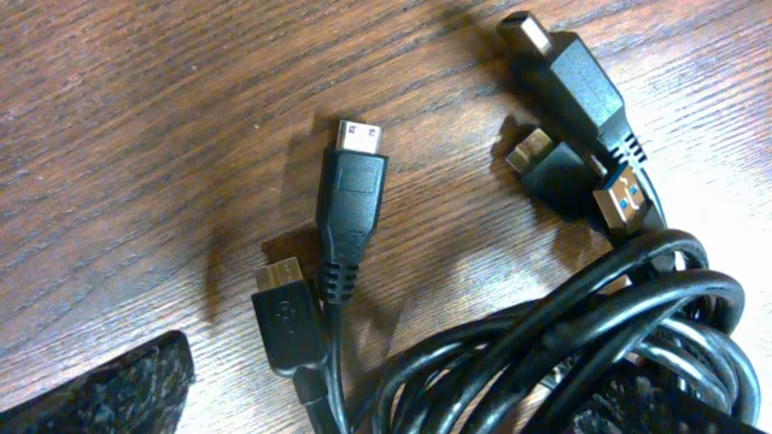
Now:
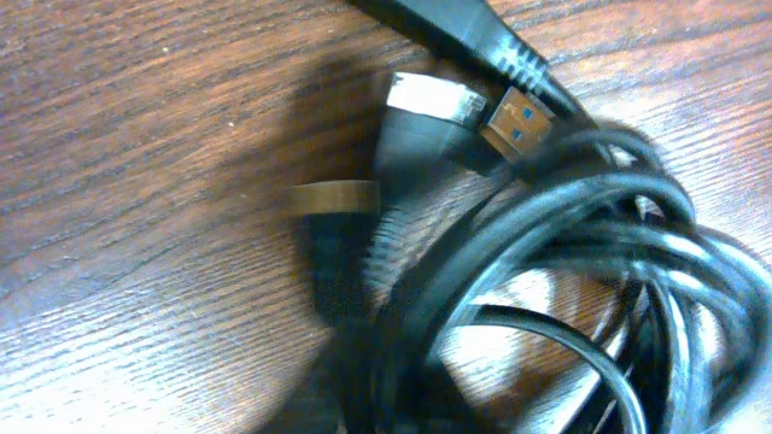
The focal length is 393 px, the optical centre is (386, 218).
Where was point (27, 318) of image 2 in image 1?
[108, 309]
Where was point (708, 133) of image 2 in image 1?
[729, 82]
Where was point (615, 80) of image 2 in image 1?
[621, 41]
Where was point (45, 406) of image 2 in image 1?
hidden
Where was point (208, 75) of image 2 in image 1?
[233, 85]
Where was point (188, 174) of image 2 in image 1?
[225, 174]
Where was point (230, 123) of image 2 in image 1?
[256, 126]
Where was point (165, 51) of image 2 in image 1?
[194, 68]
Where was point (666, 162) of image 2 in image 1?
[683, 117]
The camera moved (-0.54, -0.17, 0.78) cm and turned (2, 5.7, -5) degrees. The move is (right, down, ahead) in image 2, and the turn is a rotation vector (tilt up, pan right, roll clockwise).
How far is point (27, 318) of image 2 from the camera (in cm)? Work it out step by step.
Same point in image 1: (108, 309)
Lens distortion: small
With the camera's turn undone = (108, 309) rotated by (-2, -5.7, 5) degrees = (34, 303)
Parallax in y = 303 - 318 = -15 px
Pixels from centre = 303 - 218 = 85 px
Depth = (focal length * move down - pixels from centre * move ahead) / parallax = (393 * (-0.17) - 85 * 0.78) / (-15) = (-66.81 - 66.3) / (-15) = -133.11 / (-15) = 8.9 cm
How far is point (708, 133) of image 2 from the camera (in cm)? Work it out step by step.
Same point in image 1: (729, 82)
Lens distortion: small
With the camera's turn undone = (729, 82) rotated by (-2, -5.7, 5) degrees = (671, 133)
Parallax in x = 671 - 708 = -37 px
Pixels from centre = 671 - 386 = 285 px
Depth = (focal length * move right - pixels from centre * move ahead) / parallax = (393 * (-0.54) - 285 * 0.78) / (-37) = (-212.22 - 222.3) / (-37) = -434.52 / (-37) = 11.7 cm
